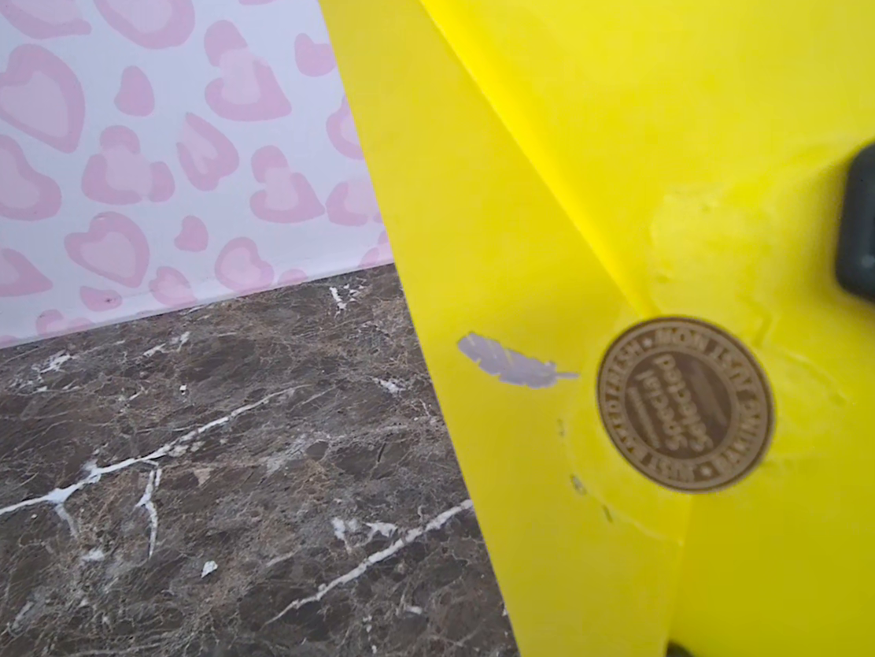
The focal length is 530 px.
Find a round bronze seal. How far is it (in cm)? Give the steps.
Pixel: (710, 395)
Endpoints: (619, 450), (752, 356)
Size in the image = sqrt((752 - 619)^2 + (450 - 356)^2) = 163 px
Real size: about 2.0 cm
Distance = focal length * real size / size in the image = 530 * 2.0 / 163 = 6.5 cm
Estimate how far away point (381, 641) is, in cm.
30.1
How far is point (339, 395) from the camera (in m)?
0.436
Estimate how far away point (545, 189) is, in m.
0.076
